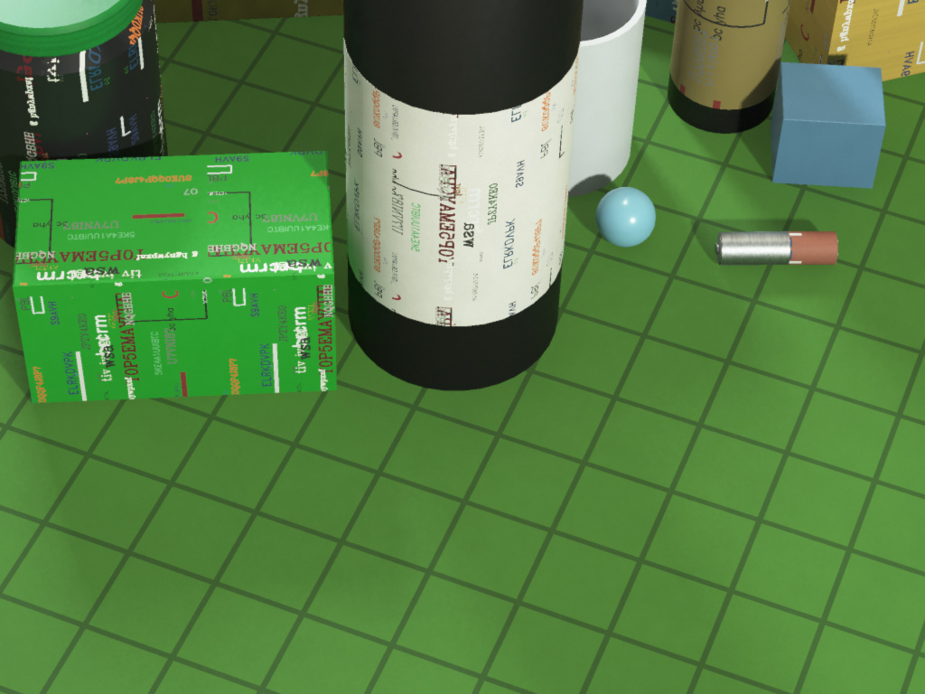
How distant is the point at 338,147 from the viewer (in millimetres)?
1089

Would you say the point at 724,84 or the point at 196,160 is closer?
the point at 196,160

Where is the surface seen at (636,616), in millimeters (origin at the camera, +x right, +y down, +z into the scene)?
(66, 102, 928)

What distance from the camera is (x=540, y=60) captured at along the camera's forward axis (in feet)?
2.869

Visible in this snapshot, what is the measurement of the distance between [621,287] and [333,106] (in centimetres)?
16.6

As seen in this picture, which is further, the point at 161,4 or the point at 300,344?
the point at 161,4

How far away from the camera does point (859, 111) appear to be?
1056 millimetres

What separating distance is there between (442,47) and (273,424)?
198 mm

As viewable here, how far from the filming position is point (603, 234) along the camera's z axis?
1.044m

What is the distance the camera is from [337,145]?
109.0 cm

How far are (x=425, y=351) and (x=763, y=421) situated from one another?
14.0 cm

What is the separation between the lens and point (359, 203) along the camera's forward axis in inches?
37.28

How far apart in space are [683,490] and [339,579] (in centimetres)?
14.2

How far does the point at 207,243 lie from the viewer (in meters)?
0.951

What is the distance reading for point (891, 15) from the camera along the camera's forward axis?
3.589 ft

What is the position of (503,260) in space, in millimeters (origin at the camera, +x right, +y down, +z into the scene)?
(16, -33, 945)
